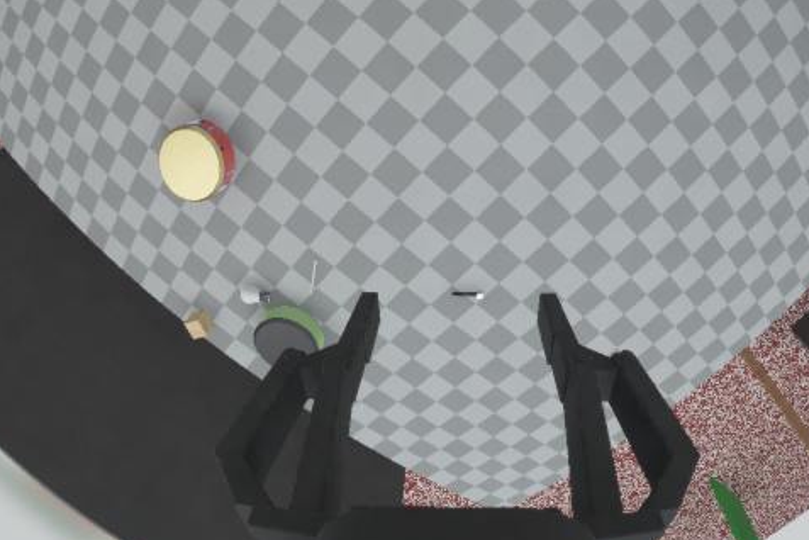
**Operator check: the can at x=197, y=160 left or right of TCP?
[A] right
[B] left**
B

**How far is the can at x=287, y=333 from the tool's pointing line, up or down, in the wrist camera image?
[A] up: 8.2 in
[B] down: 8.2 in**
B

**For the fingers to point straight at point x=365, y=39, how much horizontal and vertical travel is needed?
[A] left: 3.5 in, up: 4.2 in
[B] right: 3.5 in, down: 4.2 in
[C] right: 3.5 in, up: 4.2 in
[D] left: 3.5 in, down: 4.2 in**
A

**Which way is the can at x=287, y=333, left or right of the gripper jaws?
[A] left
[B] right**
A

**my fingertips and the bulb: how far apart?
[A] 29.4 in
[B] 15.7 in
[C] 55.2 in**
B

